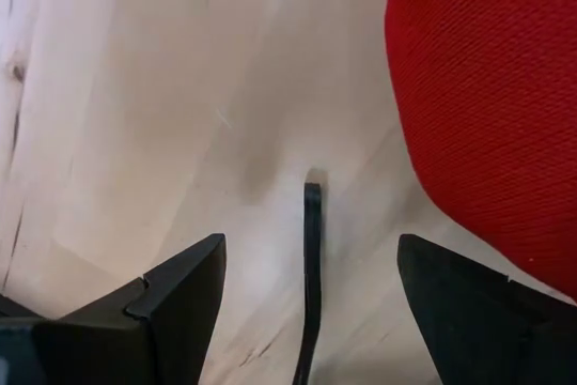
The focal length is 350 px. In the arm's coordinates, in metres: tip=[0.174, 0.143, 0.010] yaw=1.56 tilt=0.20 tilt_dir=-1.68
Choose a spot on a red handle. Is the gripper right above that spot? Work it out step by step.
Red handle: at (514, 118)
Going straight down, the gripper lands at: (317, 237)
Error right in the image ≈ 0.036 m
Error up in the image ≈ 0.047 m
Image right, in the arm's axes = (cos(yaw), sin(yaw)) = (cos(1.56), sin(1.56)) = (0.011, 1.000)
Image up, in the arm's axes = (-sin(yaw), cos(yaw)) = (-1.000, 0.011)
Move = error right × image right + error up × image up = 0.036 × (0.011, 1.000) + 0.047 × (-1.000, 0.011) = (-0.047, 0.037) m
New position = tip + move = (0.174, 0.143) + (-0.047, 0.037) = (0.127, 0.180) m
Distance to move = √((-0.047)² + 0.037²) = 0.060 m
Lined up (within 0.02 m)? 0.060 ≥ 0.02, so no
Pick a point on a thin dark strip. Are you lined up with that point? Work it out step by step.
Thin dark strip: at (312, 266)
Going straight down, the gripper lands at: (317, 237)
Error right in the image ≈ -0.002 m
Error up in the image ≈ -0.013 m
Image right, in the arm's axes = (cos(yaw), sin(yaw)) = (cos(1.56), sin(1.56)) = (0.011, 1.000)
Image up, in the arm's axes = (-sin(yaw), cos(yaw)) = (-1.000, 0.011)
Move = error right × image right + error up × image up = -0.002 × (0.011, 1.000) + (-0.013) × (-1.000, 0.011) = (0.013, -0.002) m
New position = tip + move = (0.174, 0.143) + (0.013, -0.002) = (0.187, 0.141) m
Distance to move = √(0.013² + (-0.002)²) = 0.013 m
Lined up (within 0.02 m)? 0.013 < 0.02, so yes
